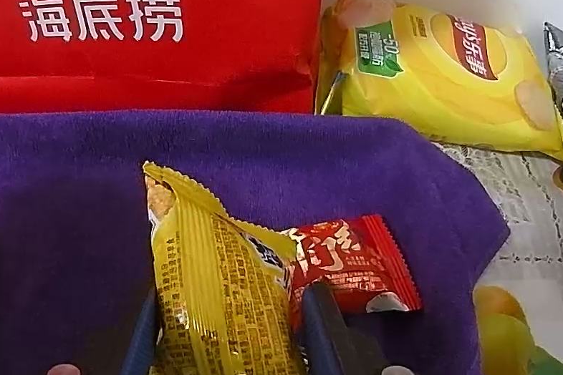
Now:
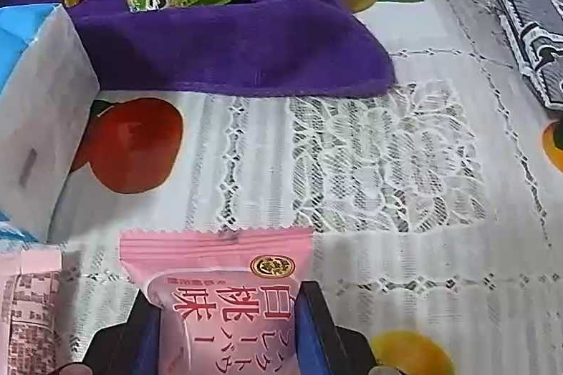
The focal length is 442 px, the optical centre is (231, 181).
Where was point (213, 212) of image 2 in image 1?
out of view
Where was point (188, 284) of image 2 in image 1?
out of view
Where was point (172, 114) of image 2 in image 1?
out of view
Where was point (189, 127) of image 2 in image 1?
out of view
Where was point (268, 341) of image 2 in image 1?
out of view
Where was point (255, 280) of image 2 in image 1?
out of view
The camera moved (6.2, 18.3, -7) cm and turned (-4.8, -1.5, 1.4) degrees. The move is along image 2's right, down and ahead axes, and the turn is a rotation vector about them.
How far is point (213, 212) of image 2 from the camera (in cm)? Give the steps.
Same point in image 1: out of view, so can't triangulate
Depth: about 16.0 cm
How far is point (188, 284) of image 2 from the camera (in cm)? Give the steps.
Same point in image 1: out of view, so can't triangulate
Depth: about 10.9 cm
